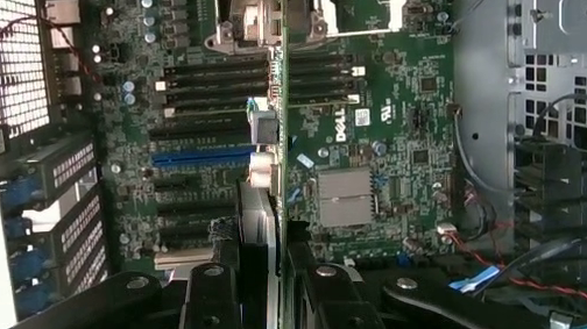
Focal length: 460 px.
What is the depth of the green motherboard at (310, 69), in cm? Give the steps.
Actual span ≈ 27.4 cm
Endpoints: (99, 80), (452, 63)
Apparent span = √((452 - 99)² + (80 - 63)²) = 353 px
Depth = focal length · actual span / apparent span = 460 · 27.4 / 353 = 35.7 cm
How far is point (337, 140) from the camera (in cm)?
36.5
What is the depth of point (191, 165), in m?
0.365
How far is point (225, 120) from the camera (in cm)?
35.9
